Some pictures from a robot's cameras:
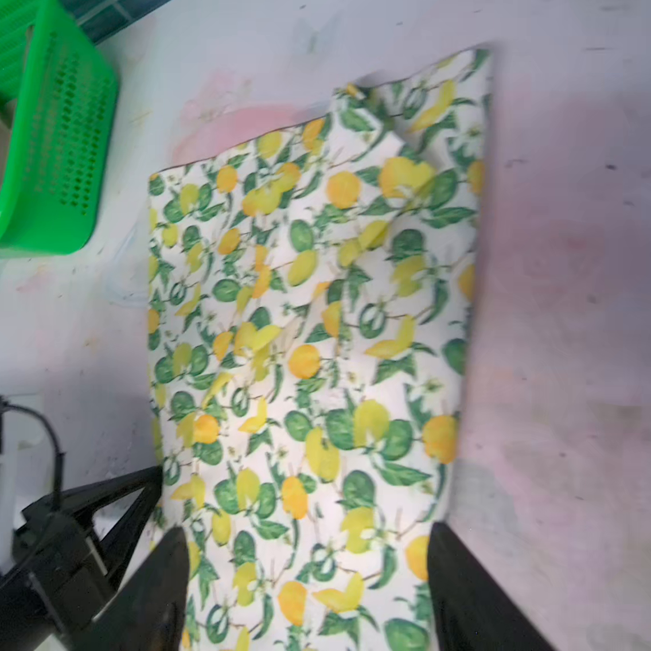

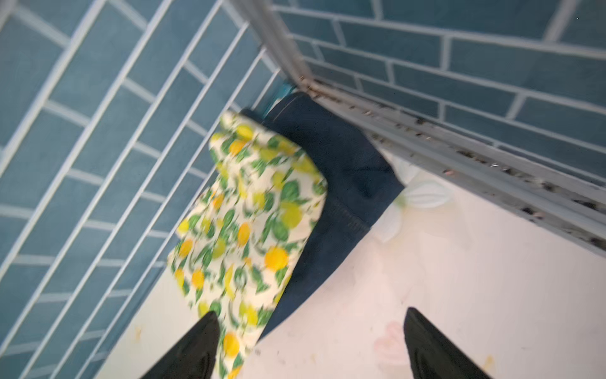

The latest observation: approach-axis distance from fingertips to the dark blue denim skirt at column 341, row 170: 6.1 in.
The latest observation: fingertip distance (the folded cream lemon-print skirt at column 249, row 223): 6.0 in.
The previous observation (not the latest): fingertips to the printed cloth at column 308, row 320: 7.2 in.
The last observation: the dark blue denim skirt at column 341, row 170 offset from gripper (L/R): Right 1.5 in.
